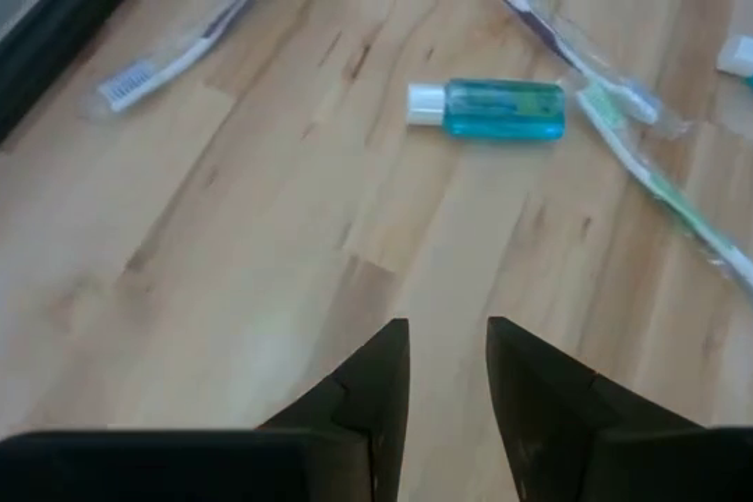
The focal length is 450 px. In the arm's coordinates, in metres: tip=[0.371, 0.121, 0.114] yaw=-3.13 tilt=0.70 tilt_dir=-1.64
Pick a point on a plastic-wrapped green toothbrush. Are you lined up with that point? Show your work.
Plastic-wrapped green toothbrush: pixel (605, 116)
Where the gripper would land if it went straight down: (416, 378)
Error right in the picture: about 0.114 m
Error up in the picture: about 0.150 m
Picture right, in the arm's axes = (cos(yaw), sin(yaw)) = (cos(-3.13), sin(-3.13)) = (-1.000, -0.012)
Picture up, in the arm's axes = (-sin(yaw), cos(yaw)) = (0.012, -1.000)
Move = error right * picture right + error up * picture up = 0.114 * (-1.000, -0.012) + 0.150 * (0.012, -1.000) = (-0.112, -0.151) m
New position = tip + move = (0.371, 0.121) + (-0.112, -0.151) = (0.259, -0.030) m
Distance to move = sqrt((-0.112)^2 + (-0.151)^2) = 0.188 m
Lined up (within 0.02 m)? 0.188 >= 0.02, so no
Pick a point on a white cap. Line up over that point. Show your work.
White cap: pixel (745, 56)
Where the gripper would land if it went straight down: (416, 378)
Error right in the picture: about 0.211 m
Error up in the picture: about 0.198 m
Picture right, in the arm's axes = (cos(yaw), sin(yaw)) = (cos(-3.13), sin(-3.13)) = (-1.000, -0.012)
Picture up, in the arm's axes = (-sin(yaw), cos(yaw)) = (0.012, -1.000)
Move = error right * picture right + error up * picture up = 0.211 * (-1.000, -0.012) + 0.198 * (0.012, -1.000) = (-0.209, -0.201) m
New position = tip + move = (0.371, 0.121) + (-0.209, -0.201) = (0.162, -0.080) m
Distance to move = sqrt((-0.209)^2 + (-0.201)^2) = 0.290 m
Already lined up (within 0.02 m)? 0.290 >= 0.02, so no
